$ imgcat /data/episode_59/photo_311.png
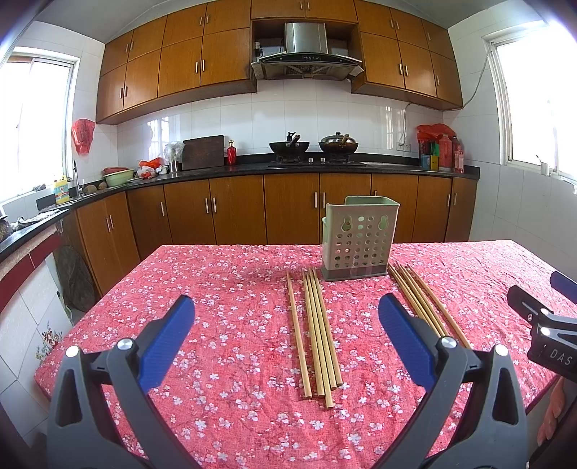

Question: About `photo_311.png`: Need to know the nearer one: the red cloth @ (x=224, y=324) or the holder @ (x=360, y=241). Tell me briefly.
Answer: The red cloth, by the look of it.

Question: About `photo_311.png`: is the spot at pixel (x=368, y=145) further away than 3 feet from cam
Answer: yes

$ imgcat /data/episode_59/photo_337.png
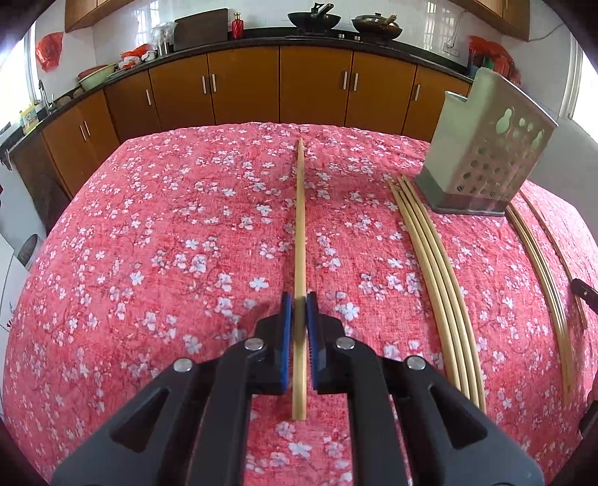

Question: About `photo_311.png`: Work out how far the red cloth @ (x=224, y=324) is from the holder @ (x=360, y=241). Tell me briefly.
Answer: Straight line: 0.9 feet.

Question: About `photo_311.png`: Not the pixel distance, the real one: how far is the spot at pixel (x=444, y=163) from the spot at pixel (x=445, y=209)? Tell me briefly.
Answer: Straight line: 1.5 feet.

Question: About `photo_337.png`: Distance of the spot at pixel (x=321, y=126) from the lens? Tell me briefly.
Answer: It's about 0.9 feet away.

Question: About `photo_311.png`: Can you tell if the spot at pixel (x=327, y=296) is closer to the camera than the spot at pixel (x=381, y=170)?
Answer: yes

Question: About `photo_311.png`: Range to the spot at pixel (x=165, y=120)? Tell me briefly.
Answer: Close to 5.8 feet.

